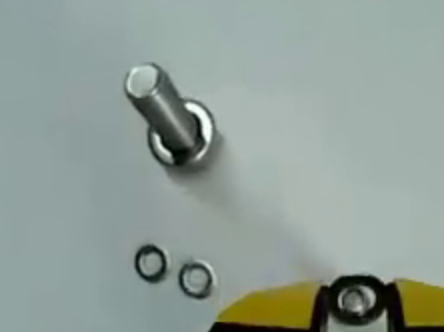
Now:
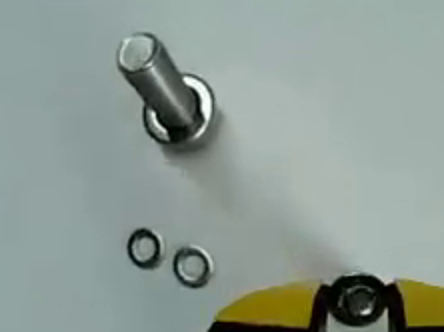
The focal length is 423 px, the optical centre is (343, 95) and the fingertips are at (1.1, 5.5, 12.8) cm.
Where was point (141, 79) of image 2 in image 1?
[146, 104]
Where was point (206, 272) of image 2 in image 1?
[210, 284]
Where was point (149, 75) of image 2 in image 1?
[154, 101]
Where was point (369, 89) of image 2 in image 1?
[359, 109]
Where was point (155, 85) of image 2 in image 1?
[159, 110]
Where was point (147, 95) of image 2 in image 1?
[151, 119]
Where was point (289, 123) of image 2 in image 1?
[284, 143]
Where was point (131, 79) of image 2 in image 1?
[137, 104]
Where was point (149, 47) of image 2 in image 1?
[154, 76]
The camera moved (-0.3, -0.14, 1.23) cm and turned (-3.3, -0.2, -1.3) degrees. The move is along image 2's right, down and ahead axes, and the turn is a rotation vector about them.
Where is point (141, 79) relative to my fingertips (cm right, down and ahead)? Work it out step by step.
In image 1: (146, 104)
Lens distortion: too large to triangulate
Depth ≈ 14.4 cm
Right of the camera ≈ -7.5 cm
Down from the camera ≈ -0.6 cm
From the fingertips = (right, down, depth) − fingertips = (-7.5, -0.6, 14.4) − (1.1, 5.5, 12.8) = (-8.6, -6.1, 1.6) cm
Between the fingers? no
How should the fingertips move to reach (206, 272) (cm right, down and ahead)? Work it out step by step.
In image 1: (210, 284)
Lens distortion: too large to triangulate
Depth ≈ 16.7 cm
Right of the camera ≈ -6.0 cm
Down from the camera ≈ 7.8 cm
From the fingertips = (right, down, depth) − fingertips = (-6.0, 7.8, 16.7) − (1.1, 5.5, 12.8) = (-7.1, 2.3, 3.9) cm
Between the fingers? no
